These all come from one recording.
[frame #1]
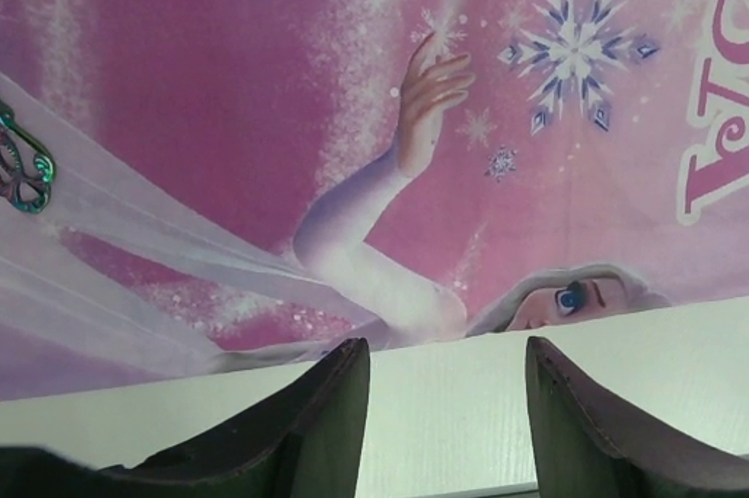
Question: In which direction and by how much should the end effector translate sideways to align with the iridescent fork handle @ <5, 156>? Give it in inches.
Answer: Taken left-right from the claw, the iridescent fork handle @ <5, 156> is located 6.2 in left.

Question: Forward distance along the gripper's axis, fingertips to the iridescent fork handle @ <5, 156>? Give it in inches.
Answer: Only counting the approach direction, the iridescent fork handle @ <5, 156> is forward of the fingertip plane by 3.2 in.

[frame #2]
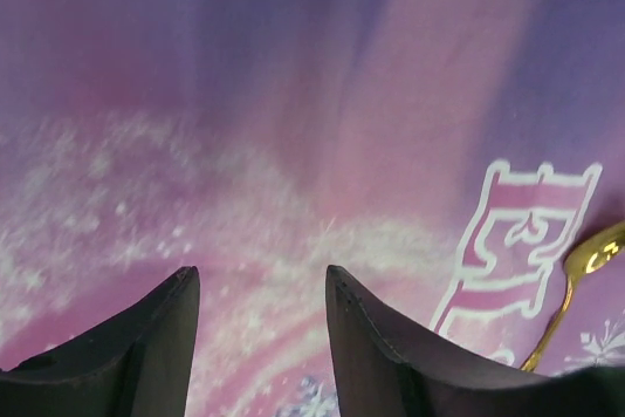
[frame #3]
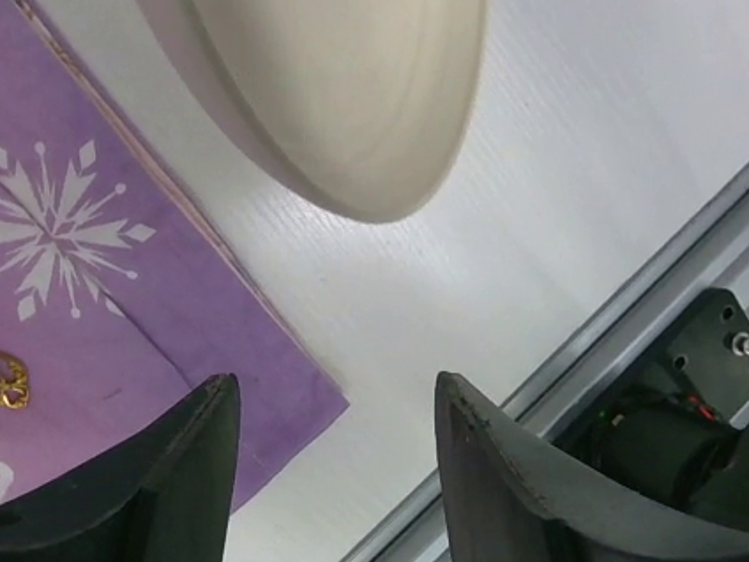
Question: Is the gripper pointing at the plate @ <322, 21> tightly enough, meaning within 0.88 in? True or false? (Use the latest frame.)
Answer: false

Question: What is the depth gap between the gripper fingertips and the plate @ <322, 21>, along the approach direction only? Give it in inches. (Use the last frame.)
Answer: For the fingertips to be even with the plate @ <322, 21>, the arm must advance 3.4 in.

